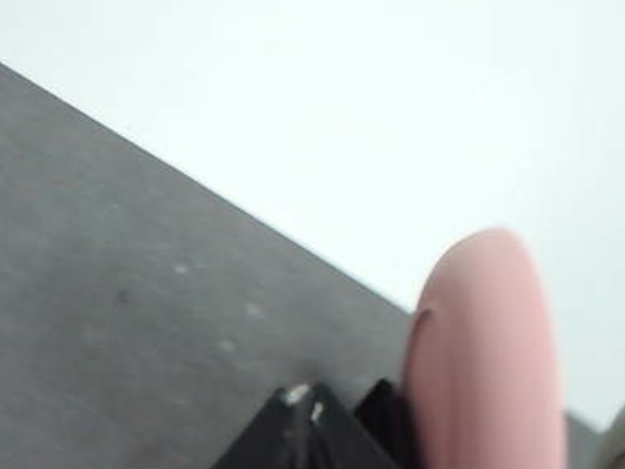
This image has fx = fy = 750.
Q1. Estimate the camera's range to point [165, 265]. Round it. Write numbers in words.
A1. Fifty-six centimetres.

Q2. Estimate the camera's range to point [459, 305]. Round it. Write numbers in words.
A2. Thirty-three centimetres.

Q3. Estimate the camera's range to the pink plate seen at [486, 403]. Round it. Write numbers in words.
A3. Twenty-nine centimetres.

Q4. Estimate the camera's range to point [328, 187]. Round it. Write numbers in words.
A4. Seventy-four centimetres.

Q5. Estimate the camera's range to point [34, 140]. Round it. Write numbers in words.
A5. Fifty-nine centimetres.

